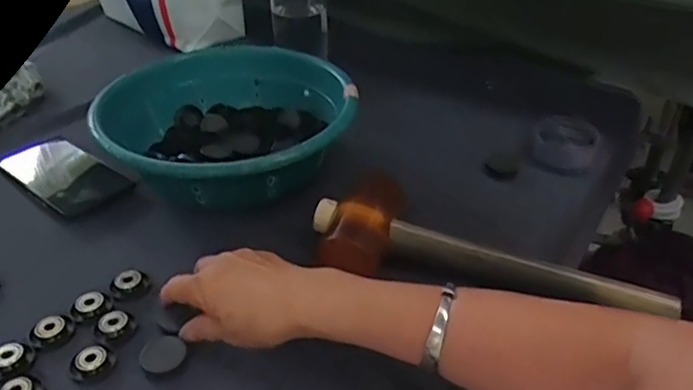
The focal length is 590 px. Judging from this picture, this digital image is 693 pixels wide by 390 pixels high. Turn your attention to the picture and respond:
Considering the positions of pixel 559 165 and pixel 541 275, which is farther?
pixel 559 165

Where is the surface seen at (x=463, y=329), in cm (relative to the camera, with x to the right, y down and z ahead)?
(7.4, 8.5, 37.4)

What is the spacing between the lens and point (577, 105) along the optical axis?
999mm

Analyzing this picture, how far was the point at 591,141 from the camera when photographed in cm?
65.8

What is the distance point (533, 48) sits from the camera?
35.18 inches

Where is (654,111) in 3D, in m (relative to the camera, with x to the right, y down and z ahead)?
(0.545, -0.147, 1.040)

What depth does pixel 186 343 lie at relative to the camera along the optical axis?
44.8 cm

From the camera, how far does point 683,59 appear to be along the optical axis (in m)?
0.733

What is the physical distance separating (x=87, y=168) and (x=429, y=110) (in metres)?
0.474

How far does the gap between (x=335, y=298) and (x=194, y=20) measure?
0.663 meters

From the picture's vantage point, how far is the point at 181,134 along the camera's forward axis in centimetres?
68.2

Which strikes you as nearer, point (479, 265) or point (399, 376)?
point (399, 376)

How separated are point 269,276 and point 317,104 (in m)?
0.330

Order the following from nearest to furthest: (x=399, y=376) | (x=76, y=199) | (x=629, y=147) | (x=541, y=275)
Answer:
(x=399, y=376) → (x=541, y=275) → (x=76, y=199) → (x=629, y=147)

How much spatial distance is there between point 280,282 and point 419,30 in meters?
0.708

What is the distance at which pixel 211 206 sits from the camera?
56.9cm

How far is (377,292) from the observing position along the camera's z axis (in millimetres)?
404

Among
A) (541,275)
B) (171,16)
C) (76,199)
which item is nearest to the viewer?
(541,275)

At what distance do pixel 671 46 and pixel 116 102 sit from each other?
642mm

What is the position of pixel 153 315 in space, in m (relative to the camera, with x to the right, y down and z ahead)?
(-0.155, 0.097, 0.473)

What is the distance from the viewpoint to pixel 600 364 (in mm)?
333

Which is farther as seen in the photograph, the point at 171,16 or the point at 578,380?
the point at 171,16

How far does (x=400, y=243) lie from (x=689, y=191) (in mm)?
1139
